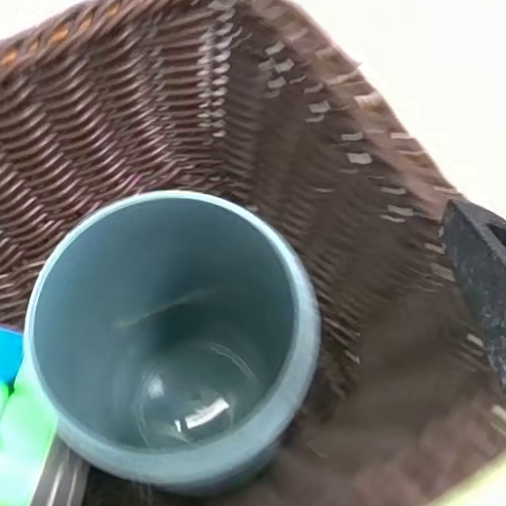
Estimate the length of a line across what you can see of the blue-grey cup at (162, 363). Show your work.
True size ≈ 7.8 cm
Endpoints: (122, 477), (221, 199)
Apparent size = √((221 − 122)² + (477 − 199)²) = 295 px
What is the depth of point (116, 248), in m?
0.193
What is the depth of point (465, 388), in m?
0.166
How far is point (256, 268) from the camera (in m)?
0.194
